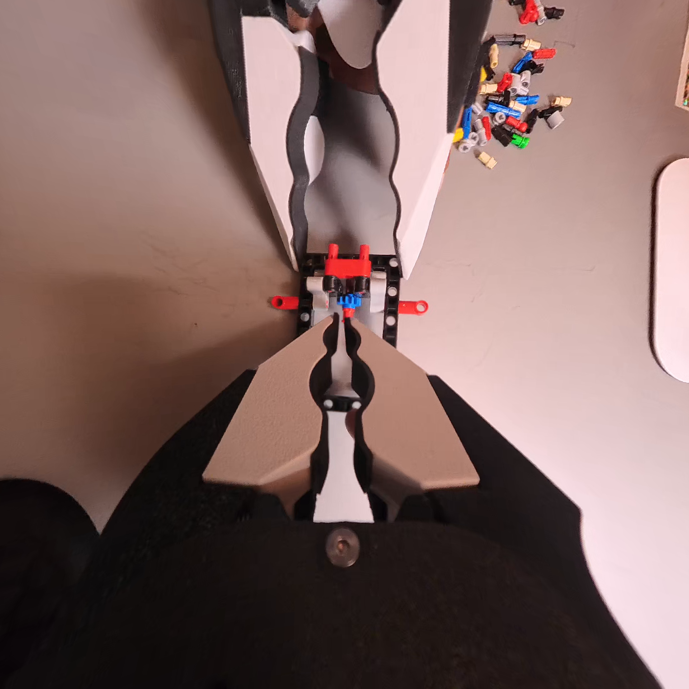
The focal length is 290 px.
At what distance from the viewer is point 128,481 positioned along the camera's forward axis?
0.156 m

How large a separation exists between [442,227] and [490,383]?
107mm

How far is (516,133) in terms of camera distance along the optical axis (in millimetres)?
199

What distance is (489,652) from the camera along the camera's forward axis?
0.039m

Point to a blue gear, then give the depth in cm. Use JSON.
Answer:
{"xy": [348, 300], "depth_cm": 15.3}

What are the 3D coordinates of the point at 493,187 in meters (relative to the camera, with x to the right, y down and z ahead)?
(0.102, -0.107, 0.198)

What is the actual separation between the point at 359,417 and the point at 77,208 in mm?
197

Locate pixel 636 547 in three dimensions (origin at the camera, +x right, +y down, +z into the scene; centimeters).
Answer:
(20.0, 13.9, 19.8)

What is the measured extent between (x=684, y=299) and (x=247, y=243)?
310 millimetres

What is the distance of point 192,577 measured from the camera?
4.6 cm

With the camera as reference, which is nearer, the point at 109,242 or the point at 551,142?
the point at 109,242

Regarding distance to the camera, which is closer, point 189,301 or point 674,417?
point 189,301

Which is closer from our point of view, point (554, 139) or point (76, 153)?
point (76, 153)

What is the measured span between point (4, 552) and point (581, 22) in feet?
1.567

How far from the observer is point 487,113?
0.656ft

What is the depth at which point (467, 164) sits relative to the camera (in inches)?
7.71

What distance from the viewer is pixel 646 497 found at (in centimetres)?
20.1

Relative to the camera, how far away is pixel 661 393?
207 millimetres
